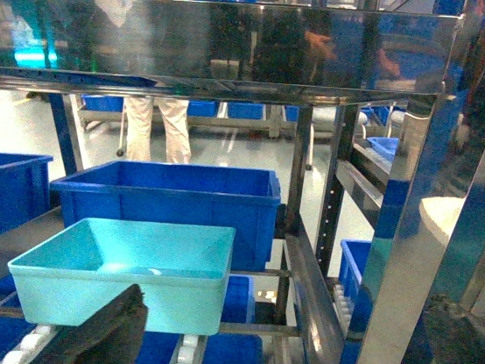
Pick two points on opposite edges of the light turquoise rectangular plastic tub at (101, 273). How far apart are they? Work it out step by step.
Actual size ~ 31.8 cm
Opposite edges: (8, 267), (227, 282)
Size in the image = sqrt((227 - 8)**2 + (282 - 267)**2) = 220 px
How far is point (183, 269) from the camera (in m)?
0.742
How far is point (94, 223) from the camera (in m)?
0.726
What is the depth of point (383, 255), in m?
0.269
